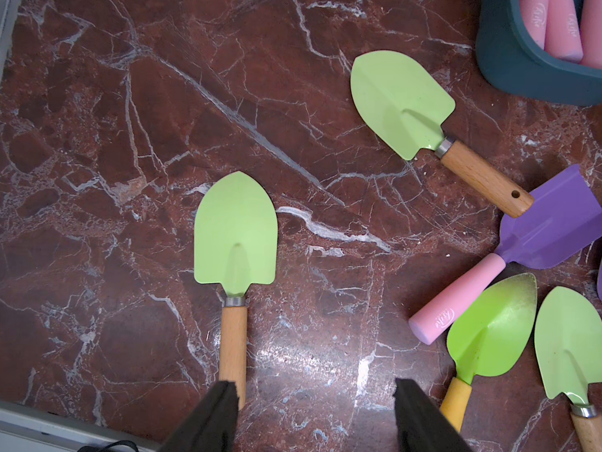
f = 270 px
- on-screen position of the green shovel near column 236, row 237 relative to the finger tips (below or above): above
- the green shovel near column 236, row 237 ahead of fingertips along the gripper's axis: 0.16 meters
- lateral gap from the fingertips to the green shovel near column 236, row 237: left 0.07 meters
